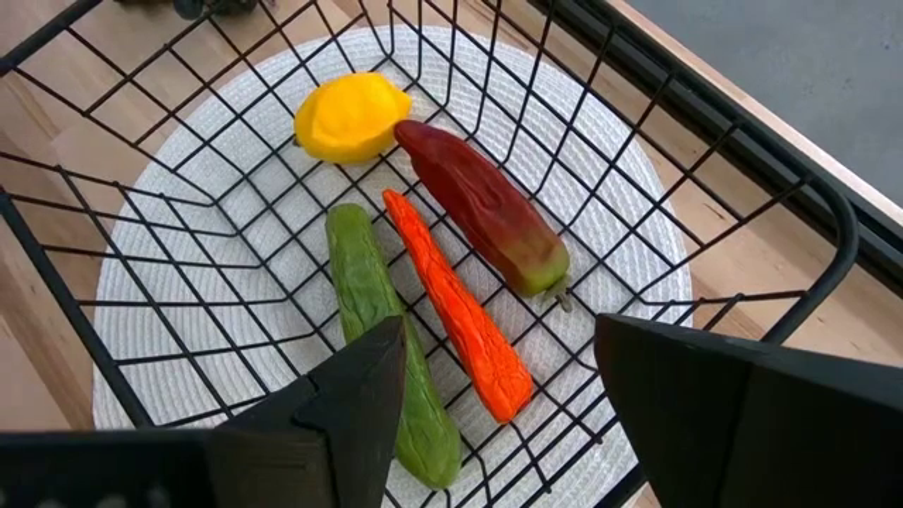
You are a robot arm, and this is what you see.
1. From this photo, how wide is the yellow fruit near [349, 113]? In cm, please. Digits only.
5.3
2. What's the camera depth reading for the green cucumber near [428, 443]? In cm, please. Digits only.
22.2
